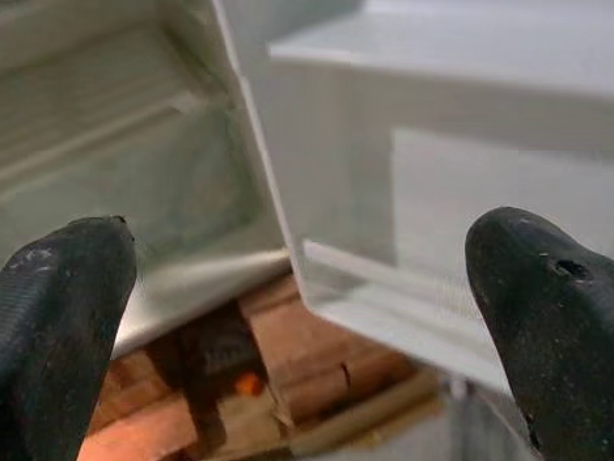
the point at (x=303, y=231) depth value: 50.8 centimetres.
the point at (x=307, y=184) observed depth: 47.1 centimetres.
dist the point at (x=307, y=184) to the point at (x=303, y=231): 5.6 centimetres.
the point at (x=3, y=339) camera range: 5.9 centimetres.
